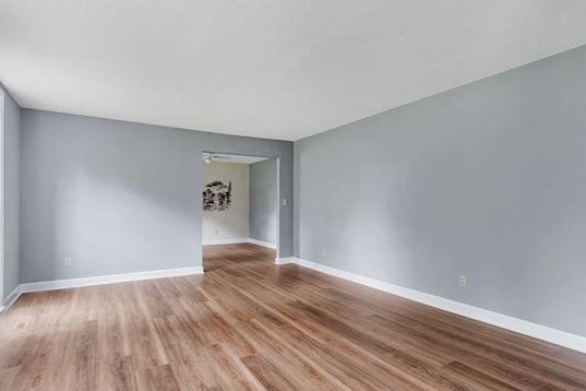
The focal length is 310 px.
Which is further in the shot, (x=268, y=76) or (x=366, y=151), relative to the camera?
(x=366, y=151)

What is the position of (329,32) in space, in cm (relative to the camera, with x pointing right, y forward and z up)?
(27, 235, 122)

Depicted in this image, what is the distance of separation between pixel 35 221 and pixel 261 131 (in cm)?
354

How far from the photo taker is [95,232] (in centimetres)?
470

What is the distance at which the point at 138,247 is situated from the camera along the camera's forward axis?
4.95m

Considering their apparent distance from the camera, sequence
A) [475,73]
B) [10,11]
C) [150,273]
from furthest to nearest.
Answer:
1. [150,273]
2. [475,73]
3. [10,11]

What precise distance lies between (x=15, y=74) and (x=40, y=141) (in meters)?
1.52

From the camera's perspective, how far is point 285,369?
2.29 m

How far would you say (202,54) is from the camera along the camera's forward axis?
272cm

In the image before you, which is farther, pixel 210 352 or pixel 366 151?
pixel 366 151

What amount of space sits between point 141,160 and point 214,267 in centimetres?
231

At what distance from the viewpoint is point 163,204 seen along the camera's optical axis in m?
5.16

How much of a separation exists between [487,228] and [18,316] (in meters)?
5.03

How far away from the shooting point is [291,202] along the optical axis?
636 centimetres

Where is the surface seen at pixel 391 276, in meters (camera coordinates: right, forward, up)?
(1.33, 4.22, -1.10)

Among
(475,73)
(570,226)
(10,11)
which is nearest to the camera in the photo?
(10,11)

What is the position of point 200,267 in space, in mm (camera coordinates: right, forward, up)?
(-1584, 5415, -1229)

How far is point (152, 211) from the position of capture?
5068 mm

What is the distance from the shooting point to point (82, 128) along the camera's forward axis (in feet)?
15.3

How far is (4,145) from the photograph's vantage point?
11.8 feet

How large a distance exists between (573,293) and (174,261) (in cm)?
504

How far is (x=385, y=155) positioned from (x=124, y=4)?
3.40 metres

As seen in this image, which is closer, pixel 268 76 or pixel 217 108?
pixel 268 76
